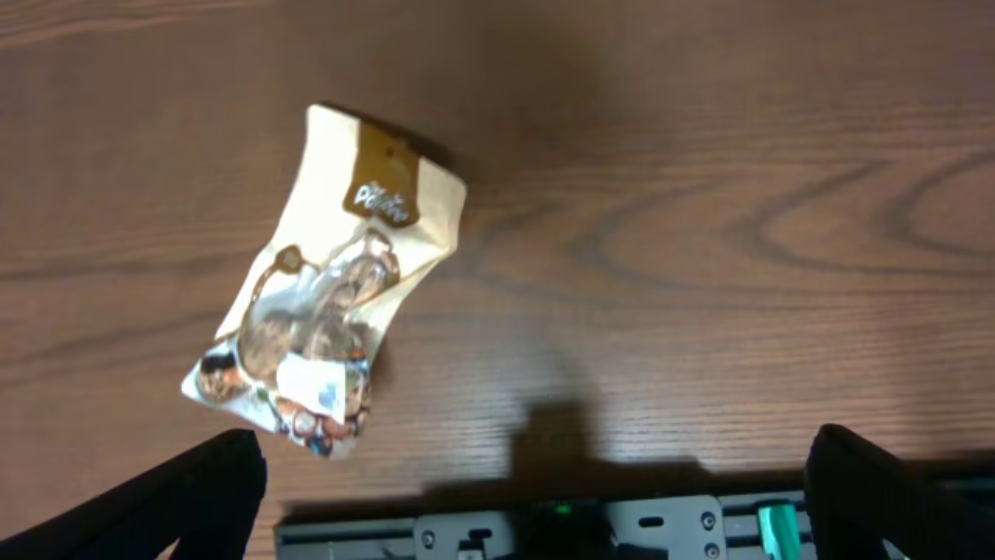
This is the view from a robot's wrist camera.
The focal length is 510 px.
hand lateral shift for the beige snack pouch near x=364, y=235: 3.6 in left
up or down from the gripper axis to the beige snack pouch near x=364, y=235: down
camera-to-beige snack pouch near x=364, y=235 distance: 13.2 in
